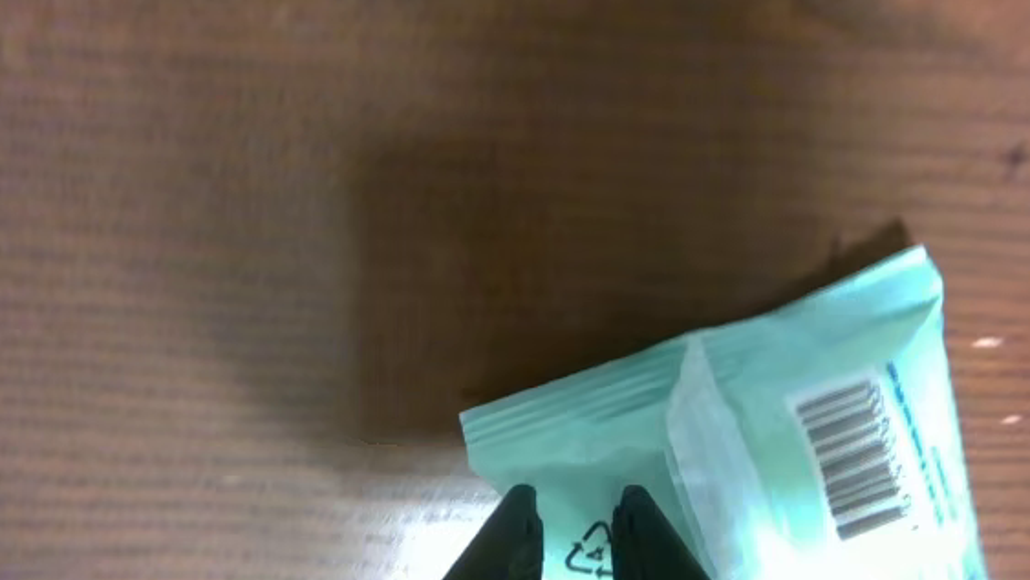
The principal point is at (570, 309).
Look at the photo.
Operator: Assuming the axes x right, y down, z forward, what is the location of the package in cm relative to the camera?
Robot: (3.7, 2.0, 10.8)
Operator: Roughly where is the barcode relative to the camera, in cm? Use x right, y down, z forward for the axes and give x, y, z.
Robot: (5.0, 2.0, 10.8)
